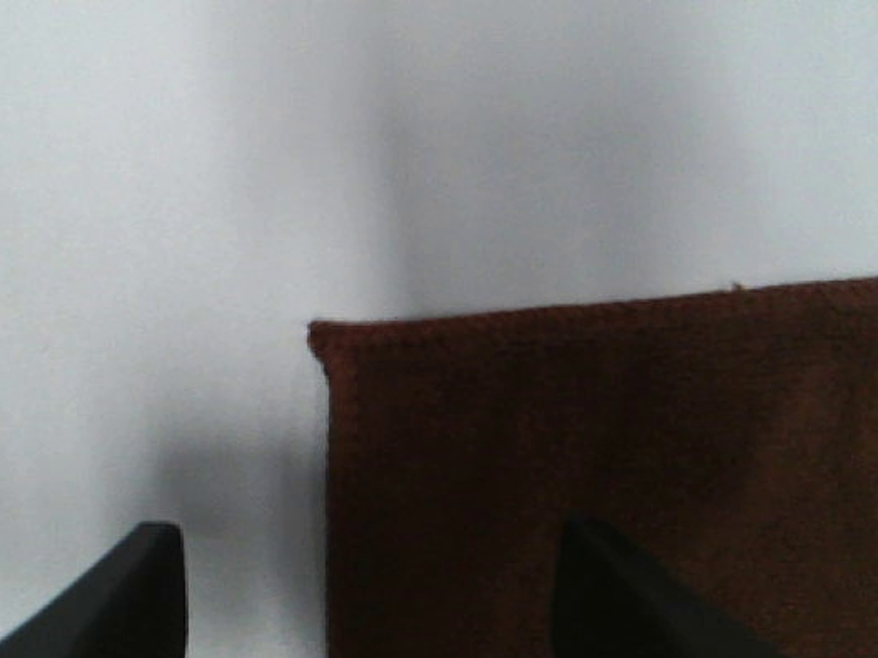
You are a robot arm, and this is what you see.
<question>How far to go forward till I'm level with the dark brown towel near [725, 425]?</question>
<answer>approximately 2.6 cm</answer>
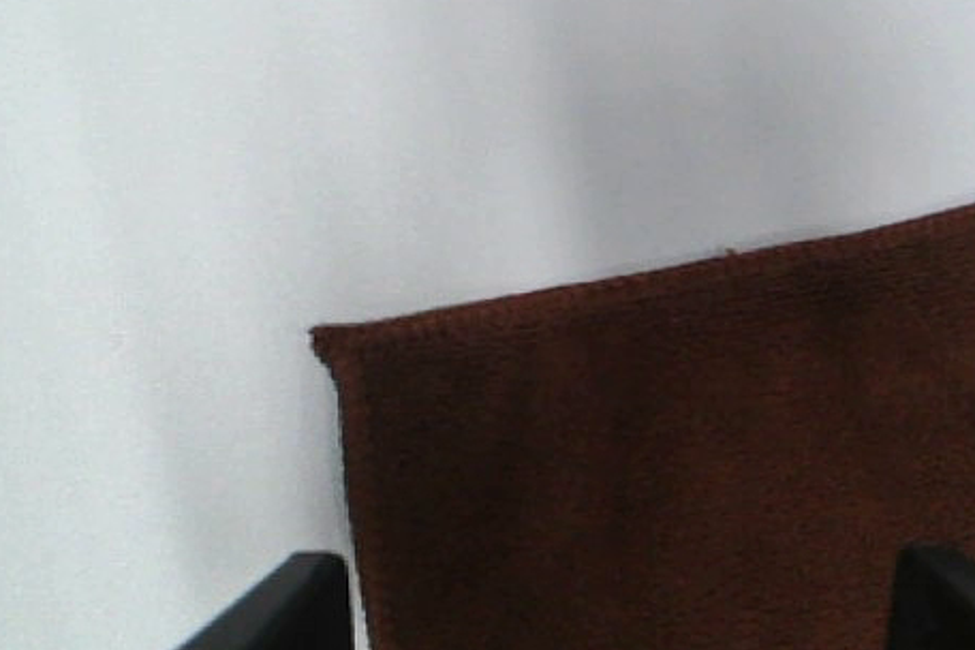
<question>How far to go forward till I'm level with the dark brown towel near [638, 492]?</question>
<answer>approximately 5.9 cm</answer>
